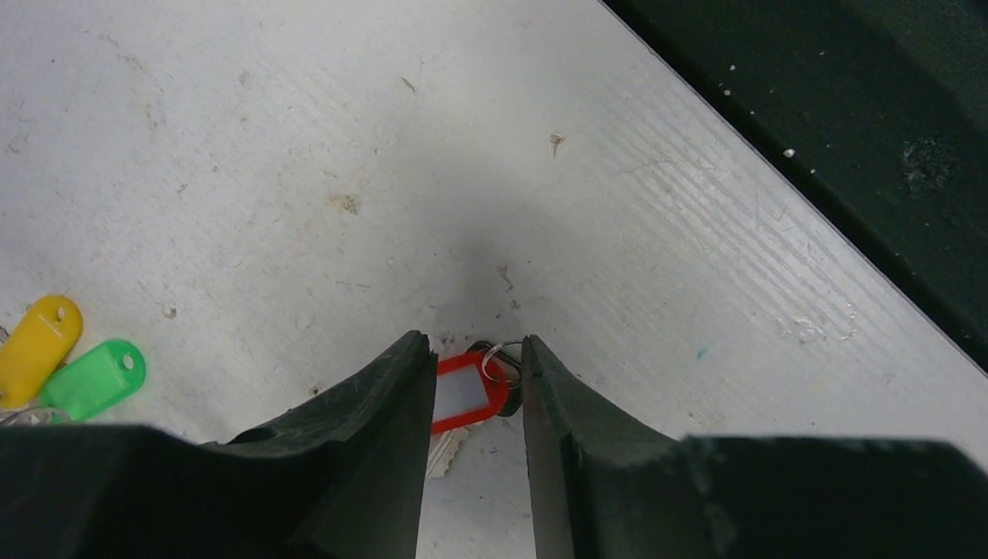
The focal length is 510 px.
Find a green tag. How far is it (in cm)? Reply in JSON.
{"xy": [100, 377], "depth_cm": 18.6}
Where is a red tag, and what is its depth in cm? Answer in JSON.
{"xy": [471, 396], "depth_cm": 16.5}
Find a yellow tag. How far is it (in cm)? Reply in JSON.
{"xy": [39, 344], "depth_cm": 18.7}
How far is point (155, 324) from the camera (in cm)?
18.5
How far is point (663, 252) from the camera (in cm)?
15.1
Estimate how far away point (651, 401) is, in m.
0.157
